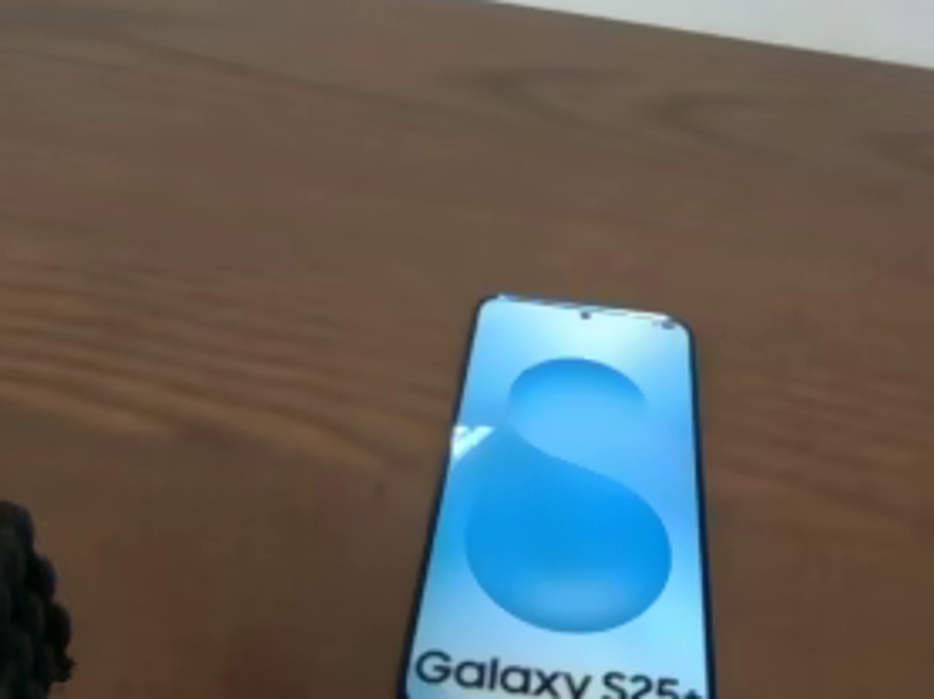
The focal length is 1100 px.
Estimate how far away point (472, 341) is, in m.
0.36
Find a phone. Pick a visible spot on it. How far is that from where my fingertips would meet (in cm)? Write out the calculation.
Where the fingertips would meet: pixel (555, 606), depth: about 9.5 cm
Phone: pixel (562, 626), depth: about 26.9 cm
Forward = object depth - fingertip depth = 26.9 - 9.5 = 17.4 cm
Right of the fingertips: about 0.0 cm
Down from the fingertips: about 6.7 cm
Total distance = sqrt(forward^2 + right^2 + down^2) = sqrt(17.4^2 + 0.0^2 + 6.7^2) = 18.6 cm
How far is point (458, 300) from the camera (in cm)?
38.4
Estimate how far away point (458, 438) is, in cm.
31.8
